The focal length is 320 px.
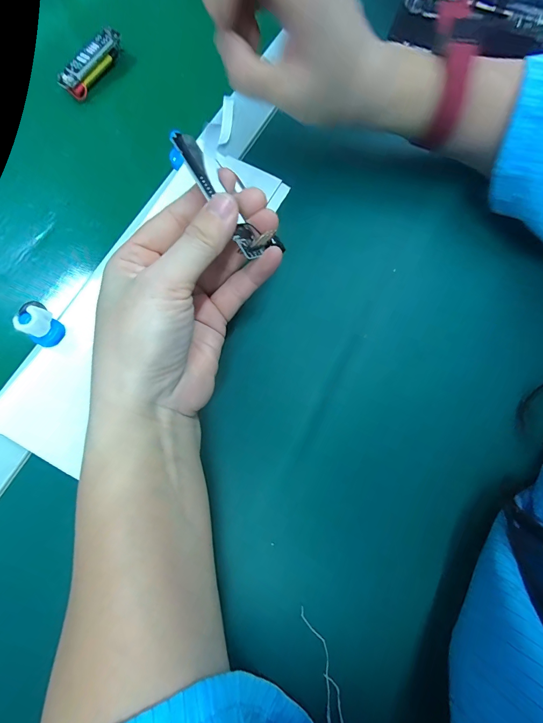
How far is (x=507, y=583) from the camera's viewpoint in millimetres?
137

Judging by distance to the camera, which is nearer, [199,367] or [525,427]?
[199,367]

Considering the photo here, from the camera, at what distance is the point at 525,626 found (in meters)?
0.120

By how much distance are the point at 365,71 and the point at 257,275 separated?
14.0 cm

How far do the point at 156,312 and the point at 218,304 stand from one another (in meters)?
0.053

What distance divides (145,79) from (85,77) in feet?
1.550

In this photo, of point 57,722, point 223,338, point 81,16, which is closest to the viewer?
point 57,722

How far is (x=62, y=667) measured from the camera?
12.0 centimetres

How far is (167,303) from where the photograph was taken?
136mm

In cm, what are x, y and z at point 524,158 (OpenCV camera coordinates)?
(15.8, -12.7, 20.1)

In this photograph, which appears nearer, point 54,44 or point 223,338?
point 223,338

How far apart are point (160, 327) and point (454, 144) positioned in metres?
0.239

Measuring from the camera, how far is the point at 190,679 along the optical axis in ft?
0.398

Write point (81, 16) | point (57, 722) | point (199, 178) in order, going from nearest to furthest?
point (57, 722), point (199, 178), point (81, 16)

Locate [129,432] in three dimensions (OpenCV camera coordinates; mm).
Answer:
(-61, 30, 137)

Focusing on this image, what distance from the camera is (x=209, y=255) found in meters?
0.148

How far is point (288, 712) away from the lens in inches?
6.16

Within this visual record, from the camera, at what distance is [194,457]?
16.4cm

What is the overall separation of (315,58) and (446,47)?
0.088m

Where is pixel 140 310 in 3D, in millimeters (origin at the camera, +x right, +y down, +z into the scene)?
(-54, -21, 133)

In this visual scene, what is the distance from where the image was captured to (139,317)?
13.3 cm

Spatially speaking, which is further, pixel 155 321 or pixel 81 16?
pixel 81 16

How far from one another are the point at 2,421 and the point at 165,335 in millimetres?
133
